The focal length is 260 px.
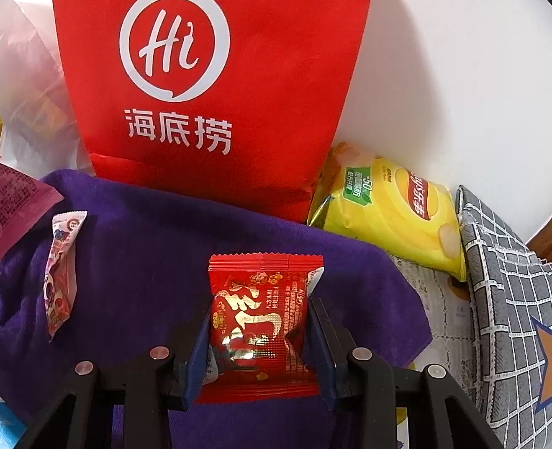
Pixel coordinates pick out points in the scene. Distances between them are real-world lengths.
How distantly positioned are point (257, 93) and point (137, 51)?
89 millimetres

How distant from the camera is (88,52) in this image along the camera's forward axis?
0.397 feet

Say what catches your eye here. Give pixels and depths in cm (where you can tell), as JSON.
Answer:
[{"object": "grey checked pouch", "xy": [516, 310]}, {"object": "red bag", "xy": [215, 80], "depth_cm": 13.6}, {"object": "red packet", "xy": [261, 323], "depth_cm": 9.2}, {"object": "purple towel", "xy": [156, 256], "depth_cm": 19.2}, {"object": "small white sachet", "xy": [62, 264], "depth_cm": 15.4}, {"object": "yellow chip bag", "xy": [386, 210], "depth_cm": 21.6}]

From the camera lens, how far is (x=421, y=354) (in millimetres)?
170

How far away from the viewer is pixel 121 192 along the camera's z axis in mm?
198

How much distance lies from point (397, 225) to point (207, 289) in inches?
6.67

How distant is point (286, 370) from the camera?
85 millimetres

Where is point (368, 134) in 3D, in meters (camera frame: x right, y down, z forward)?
(0.103, -0.100, 0.261)

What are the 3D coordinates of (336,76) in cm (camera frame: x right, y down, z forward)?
(3.3, -8.1, 12.1)

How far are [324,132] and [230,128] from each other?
0.061 meters

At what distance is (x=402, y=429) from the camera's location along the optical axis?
5.04 inches

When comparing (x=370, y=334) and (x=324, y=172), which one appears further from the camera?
(x=324, y=172)

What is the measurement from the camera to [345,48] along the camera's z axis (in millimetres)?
108

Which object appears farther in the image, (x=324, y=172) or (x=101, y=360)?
(x=324, y=172)

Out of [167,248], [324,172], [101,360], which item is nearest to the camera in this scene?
[101,360]

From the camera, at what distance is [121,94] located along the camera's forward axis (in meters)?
0.150

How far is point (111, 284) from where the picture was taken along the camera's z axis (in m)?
0.170

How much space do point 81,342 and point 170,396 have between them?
14.0cm
